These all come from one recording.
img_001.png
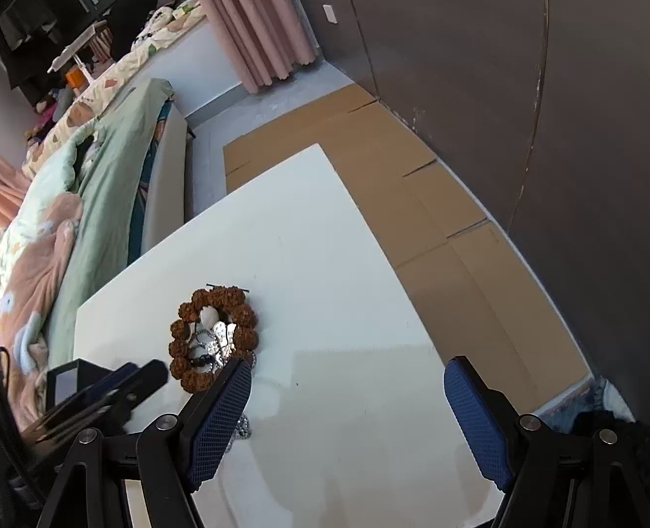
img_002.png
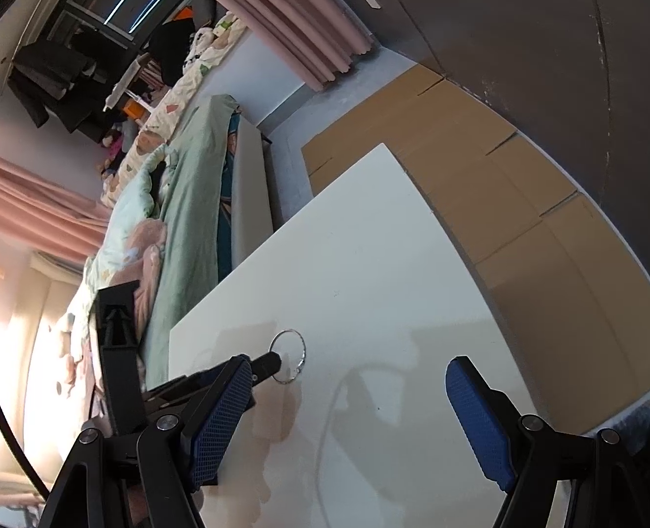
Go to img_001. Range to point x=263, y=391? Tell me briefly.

20.4 centimeters.

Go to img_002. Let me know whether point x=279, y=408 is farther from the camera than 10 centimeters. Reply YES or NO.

YES

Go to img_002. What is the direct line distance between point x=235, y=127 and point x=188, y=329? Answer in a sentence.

It's about 115.4 centimeters.

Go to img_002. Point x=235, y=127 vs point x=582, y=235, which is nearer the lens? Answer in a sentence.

Point x=582, y=235 sits closer.

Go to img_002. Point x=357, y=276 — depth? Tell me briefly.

Around 24.3 centimeters.

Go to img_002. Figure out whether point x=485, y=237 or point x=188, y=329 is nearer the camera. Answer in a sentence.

The nearer one is point x=188, y=329.

